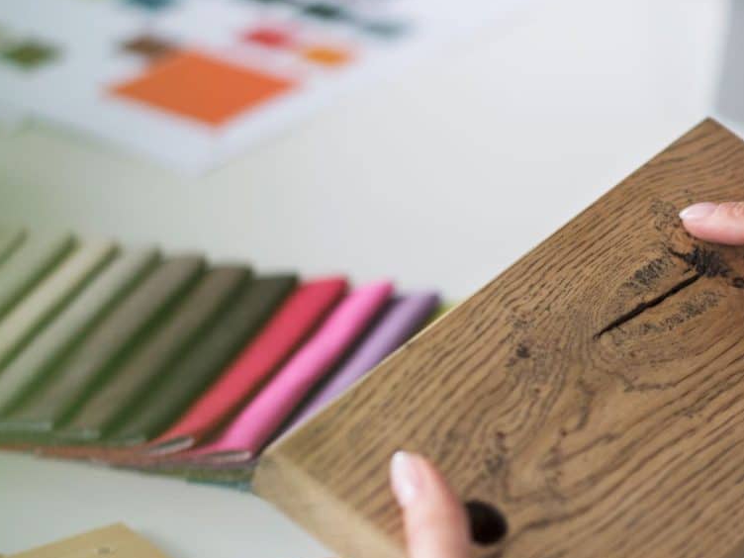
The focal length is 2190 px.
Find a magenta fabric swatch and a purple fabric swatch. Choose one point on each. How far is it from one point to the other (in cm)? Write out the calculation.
Magenta fabric swatch: pixel (296, 377), depth: about 78.7 cm
Purple fabric swatch: pixel (373, 349), depth: about 80.6 cm
Offset across the image: about 2.9 cm
Depth offset = 80.6 - 78.7 = 1.9 cm
Distance = sqrt(offset across the image^2 + depth offset^2) = sqrt(2.9^2 + 1.9^2) = 3.5 cm
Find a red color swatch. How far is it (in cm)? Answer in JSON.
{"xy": [258, 358], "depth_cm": 80.2}
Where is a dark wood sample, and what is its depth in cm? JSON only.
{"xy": [610, 415], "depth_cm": 63.3}
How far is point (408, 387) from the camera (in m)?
0.627
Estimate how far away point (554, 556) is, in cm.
59.8
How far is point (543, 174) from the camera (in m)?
0.967
